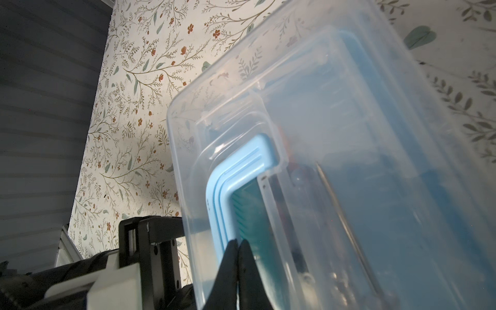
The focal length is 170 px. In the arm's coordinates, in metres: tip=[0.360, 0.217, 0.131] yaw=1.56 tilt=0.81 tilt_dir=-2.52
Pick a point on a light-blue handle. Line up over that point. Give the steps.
Light-blue handle: at (254, 158)
Spot straight below the gripper: (293, 213)
Error right in the picture ≈ 0.009 m (measured parallel to the ground, though from here the point appears left of the landing spot)
Error up in the picture ≈ 0.047 m
Picture right, in the arm's axes = (cos(yaw), sin(yaw)) = (cos(1.56), sin(1.56)) = (0.011, 1.000)
Picture up, in the arm's axes = (-sin(yaw), cos(yaw)) = (-1.000, 0.011)
Move = error right · picture right + error up · picture up = 0.009 · (0.011, 1.000) + 0.047 · (-1.000, 0.011) = (-0.047, 0.010) m
Goal = tip + move = (0.360, 0.217) + (-0.047, 0.010) = (0.313, 0.227) m
Distance to move = √((-0.047)² + 0.010²) = 0.048 m
Lined up already (within 0.02 m)? 0.048 ≥ 0.02, so no
